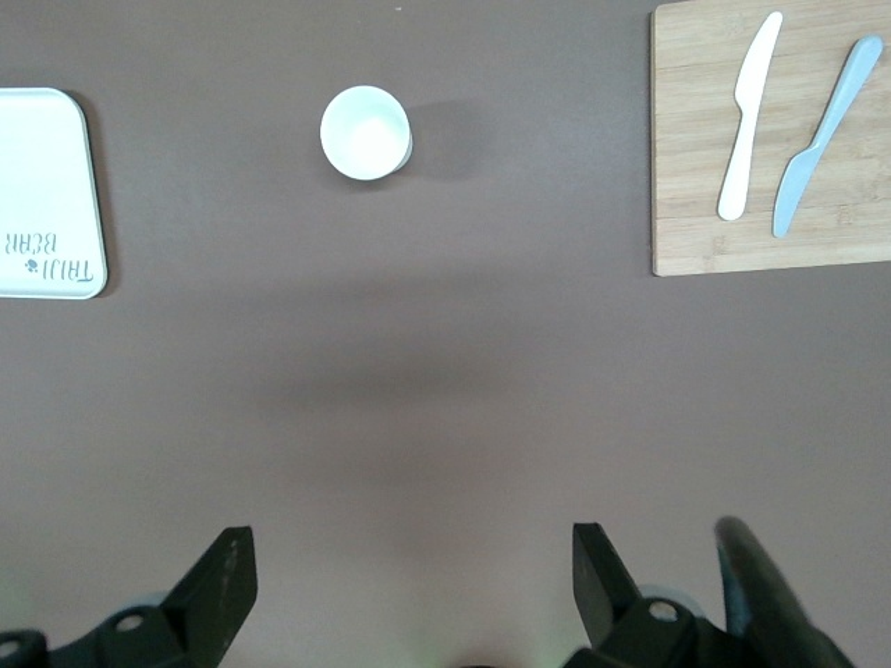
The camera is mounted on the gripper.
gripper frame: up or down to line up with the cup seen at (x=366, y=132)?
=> Up
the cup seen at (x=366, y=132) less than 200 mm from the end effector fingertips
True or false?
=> False
